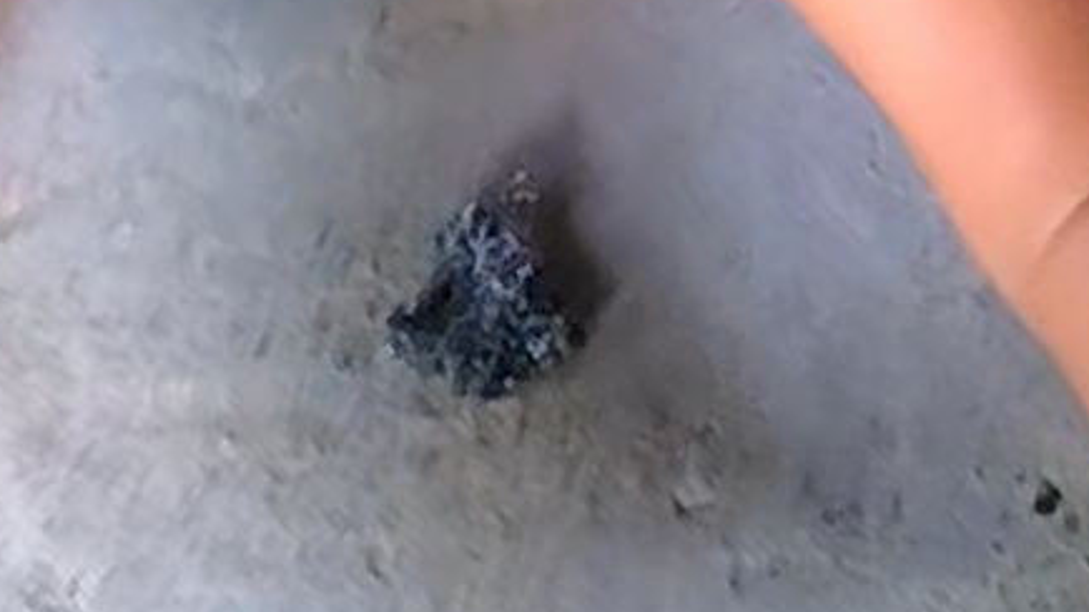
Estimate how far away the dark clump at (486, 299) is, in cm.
48.2
